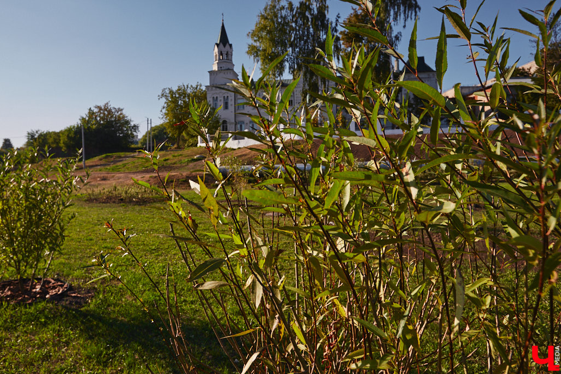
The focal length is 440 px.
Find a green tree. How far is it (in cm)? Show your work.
Pixel: (22, 209)
Edges: (20, 286), (30, 148)
Apparent size = sqrt((30 - 20)^2 + (286 - 148)^2) = 138 px
Real size ≈ 131.9 cm
Depth = focal length * real size / apparent size = 440 * 131.9 / 138 = 420.6 cm
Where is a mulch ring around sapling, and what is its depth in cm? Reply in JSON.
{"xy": [29, 296], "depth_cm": 435.2}
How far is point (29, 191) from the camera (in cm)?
414.3
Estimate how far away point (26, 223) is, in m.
4.132
